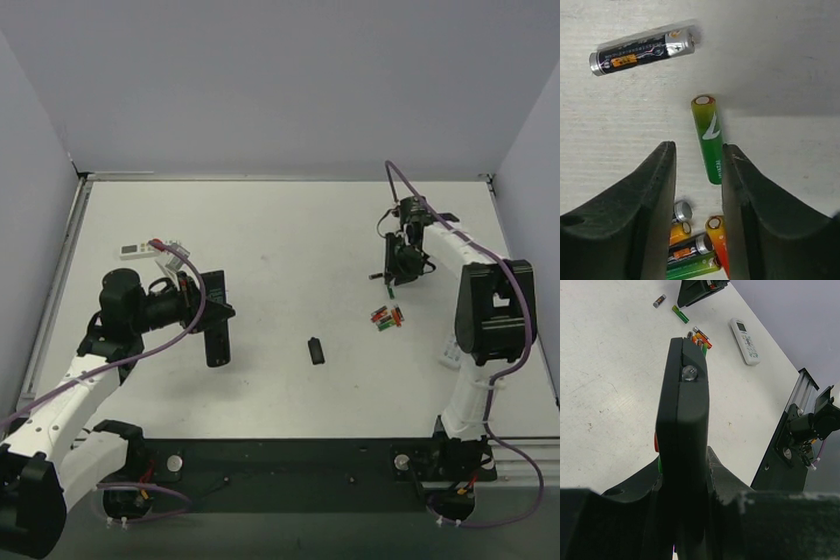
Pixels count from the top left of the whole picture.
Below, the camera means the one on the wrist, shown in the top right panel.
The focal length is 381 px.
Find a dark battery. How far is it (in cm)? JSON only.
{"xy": [645, 52], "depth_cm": 14.5}
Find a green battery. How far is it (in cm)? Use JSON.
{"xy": [709, 138], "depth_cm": 16.3}
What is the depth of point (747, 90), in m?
0.159
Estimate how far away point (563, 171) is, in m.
0.194
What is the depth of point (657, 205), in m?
0.091
